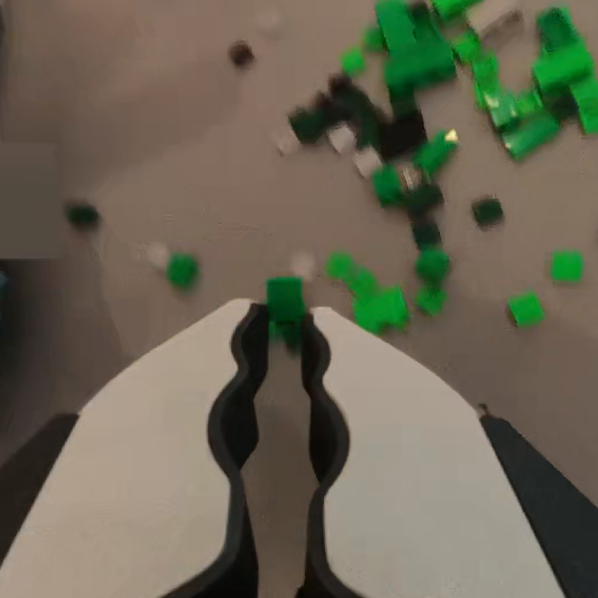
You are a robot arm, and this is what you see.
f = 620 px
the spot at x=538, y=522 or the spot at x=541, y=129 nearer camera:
the spot at x=538, y=522
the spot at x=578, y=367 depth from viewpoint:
18.0 cm
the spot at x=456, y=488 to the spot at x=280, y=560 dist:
12.6 cm
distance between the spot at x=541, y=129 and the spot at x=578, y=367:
7.7 cm
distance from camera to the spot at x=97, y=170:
28.1 cm
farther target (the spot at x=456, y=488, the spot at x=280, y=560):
the spot at x=280, y=560
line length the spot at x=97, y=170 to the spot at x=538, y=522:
25.1 cm
